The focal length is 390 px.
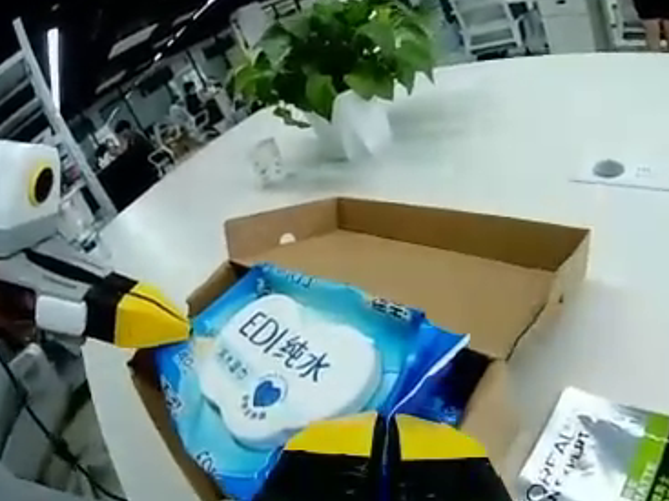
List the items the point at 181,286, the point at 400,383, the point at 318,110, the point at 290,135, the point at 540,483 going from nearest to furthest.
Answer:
1. the point at 400,383
2. the point at 540,483
3. the point at 318,110
4. the point at 181,286
5. the point at 290,135

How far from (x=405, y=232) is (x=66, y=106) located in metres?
6.825

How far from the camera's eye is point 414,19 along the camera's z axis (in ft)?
1.922

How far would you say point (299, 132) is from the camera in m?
1.078

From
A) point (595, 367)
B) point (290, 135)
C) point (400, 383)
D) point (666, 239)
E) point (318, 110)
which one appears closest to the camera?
point (400, 383)

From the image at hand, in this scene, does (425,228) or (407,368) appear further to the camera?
(425,228)

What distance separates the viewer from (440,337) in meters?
0.144

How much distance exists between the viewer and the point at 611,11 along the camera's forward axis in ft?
6.624

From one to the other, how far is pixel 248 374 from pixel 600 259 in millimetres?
300

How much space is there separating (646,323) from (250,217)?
14.97 inches

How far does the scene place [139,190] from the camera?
2601mm

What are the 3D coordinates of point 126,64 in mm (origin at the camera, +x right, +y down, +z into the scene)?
(-3572, -2994, 5208)

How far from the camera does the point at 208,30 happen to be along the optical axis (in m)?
5.650

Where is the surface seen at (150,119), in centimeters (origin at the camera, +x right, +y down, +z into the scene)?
(-314.9, -213.0, 568.1)

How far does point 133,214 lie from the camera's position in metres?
1.277

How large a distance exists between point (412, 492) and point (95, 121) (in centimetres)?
687.0

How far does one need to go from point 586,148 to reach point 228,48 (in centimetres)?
685.6

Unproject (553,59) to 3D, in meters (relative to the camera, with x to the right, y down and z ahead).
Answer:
(0.534, -0.480, 0.760)

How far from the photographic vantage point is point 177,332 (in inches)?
8.50

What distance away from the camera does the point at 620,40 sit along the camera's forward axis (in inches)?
78.36

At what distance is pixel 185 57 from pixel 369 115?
21.065ft

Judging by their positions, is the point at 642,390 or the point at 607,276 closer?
the point at 642,390

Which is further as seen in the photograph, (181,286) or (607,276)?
(181,286)
